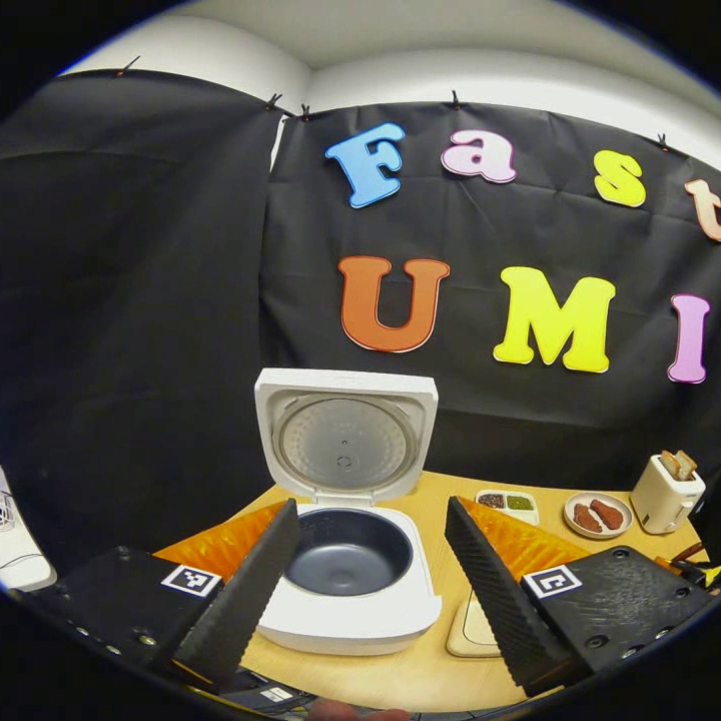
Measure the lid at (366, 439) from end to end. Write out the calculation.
True span ≈ 23.9 cm
Endpoints: (260, 434), (428, 442)
Apparent span = √((428 − 260)² + (442 − 434)²) = 168 px
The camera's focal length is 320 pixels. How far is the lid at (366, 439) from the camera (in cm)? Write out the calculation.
Depth = focal length × true span ÷ apparent span = 320 × 23.9 ÷ 168 = 45.5 cm
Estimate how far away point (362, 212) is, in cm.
88.8
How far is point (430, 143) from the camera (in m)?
0.78
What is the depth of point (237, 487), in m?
0.94
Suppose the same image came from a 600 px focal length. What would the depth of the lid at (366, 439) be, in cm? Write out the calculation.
Depth = focal length × true span ÷ apparent span = 600 × 23.9 ÷ 168 = 85.4 cm
